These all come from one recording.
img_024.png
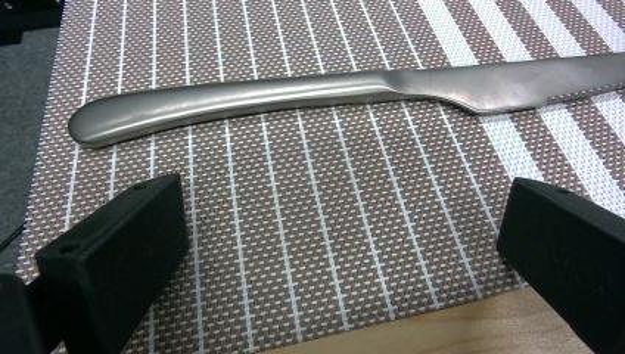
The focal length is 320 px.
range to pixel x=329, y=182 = 101 millimetres
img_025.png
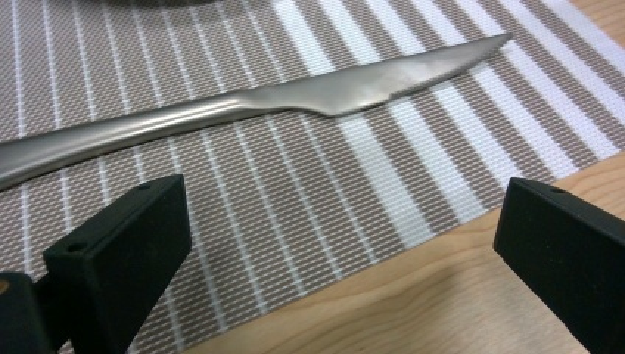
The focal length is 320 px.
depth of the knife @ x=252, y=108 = 122 millimetres
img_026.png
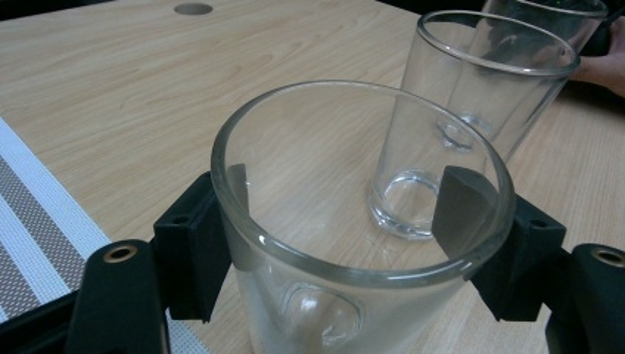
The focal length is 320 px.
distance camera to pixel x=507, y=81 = 113 millimetres
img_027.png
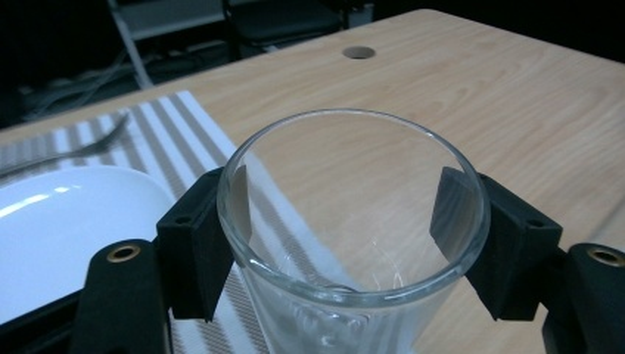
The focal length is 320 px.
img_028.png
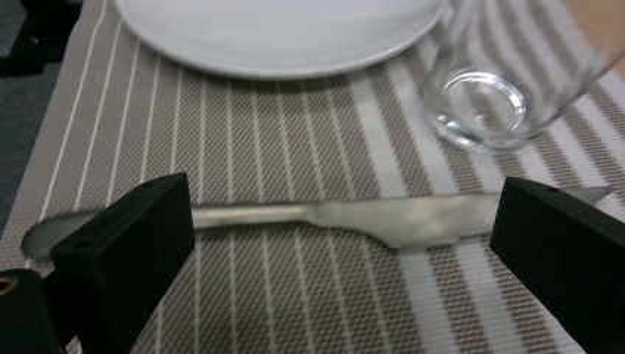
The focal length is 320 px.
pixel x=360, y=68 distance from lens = 171 millimetres
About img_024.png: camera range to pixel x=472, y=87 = 113 millimetres
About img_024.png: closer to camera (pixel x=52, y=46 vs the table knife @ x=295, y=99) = the table knife @ x=295, y=99
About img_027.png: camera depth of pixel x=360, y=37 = 508 millimetres
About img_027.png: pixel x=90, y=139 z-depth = 329 millimetres
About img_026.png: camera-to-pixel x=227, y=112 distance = 257 millimetres
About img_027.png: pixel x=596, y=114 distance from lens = 334 millimetres
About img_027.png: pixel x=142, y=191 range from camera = 253 millimetres
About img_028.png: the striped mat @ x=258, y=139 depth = 147 millimetres
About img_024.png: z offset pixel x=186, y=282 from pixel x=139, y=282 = 24 millimetres
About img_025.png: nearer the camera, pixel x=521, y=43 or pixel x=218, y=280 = pixel x=218, y=280
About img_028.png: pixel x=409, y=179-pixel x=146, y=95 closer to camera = pixel x=409, y=179
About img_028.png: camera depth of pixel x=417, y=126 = 152 millimetres
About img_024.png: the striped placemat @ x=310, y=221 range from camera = 96 millimetres
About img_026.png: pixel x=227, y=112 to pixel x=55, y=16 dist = 279 millimetres
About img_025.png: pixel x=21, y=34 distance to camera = 139 millimetres
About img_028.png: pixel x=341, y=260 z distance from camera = 120 millimetres
